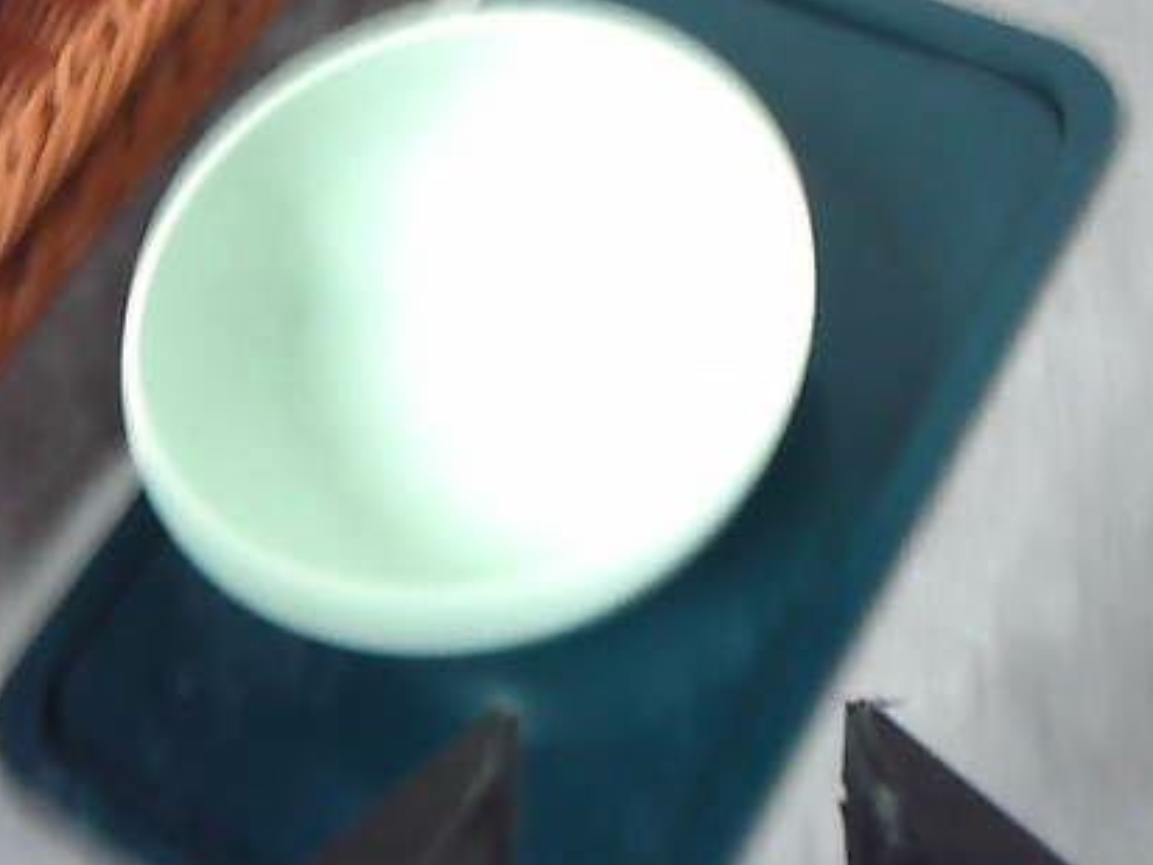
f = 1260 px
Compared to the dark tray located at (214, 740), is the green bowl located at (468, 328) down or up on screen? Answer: up
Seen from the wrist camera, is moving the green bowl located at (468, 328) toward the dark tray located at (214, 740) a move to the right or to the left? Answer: left
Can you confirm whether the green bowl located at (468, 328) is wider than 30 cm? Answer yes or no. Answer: no
